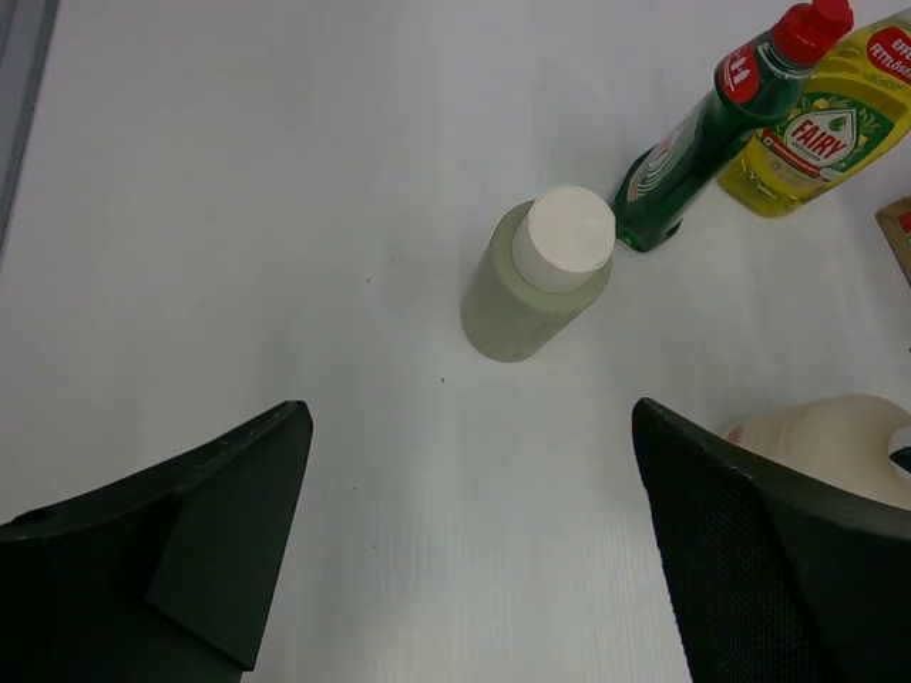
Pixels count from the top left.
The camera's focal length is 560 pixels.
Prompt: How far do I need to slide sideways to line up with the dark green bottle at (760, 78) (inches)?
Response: right: 6.2

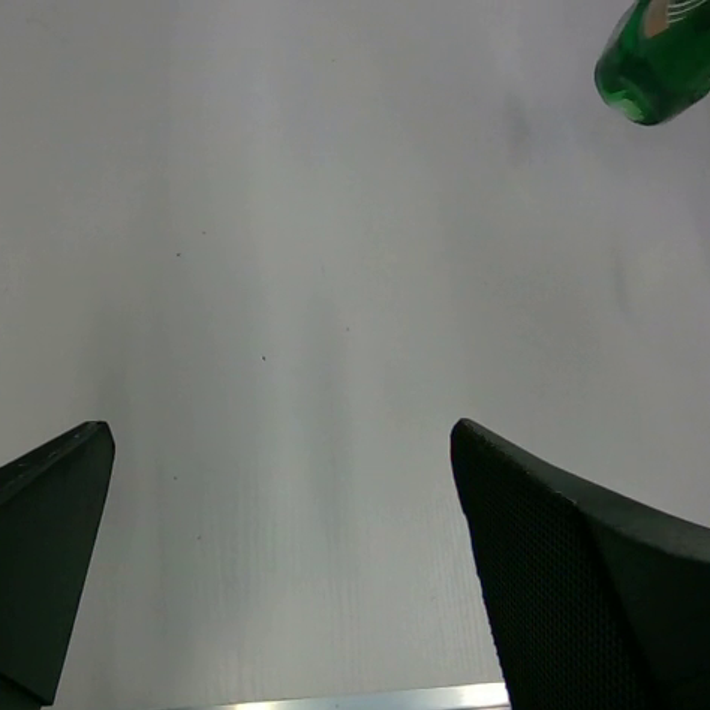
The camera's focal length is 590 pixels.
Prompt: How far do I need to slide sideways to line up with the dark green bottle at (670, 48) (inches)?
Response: right: 7.6

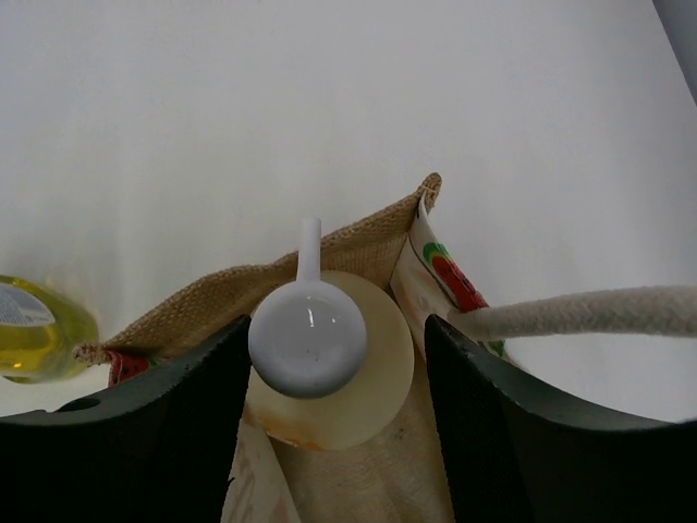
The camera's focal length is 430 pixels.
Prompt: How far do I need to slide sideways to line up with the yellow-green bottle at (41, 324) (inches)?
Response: left: 6.9

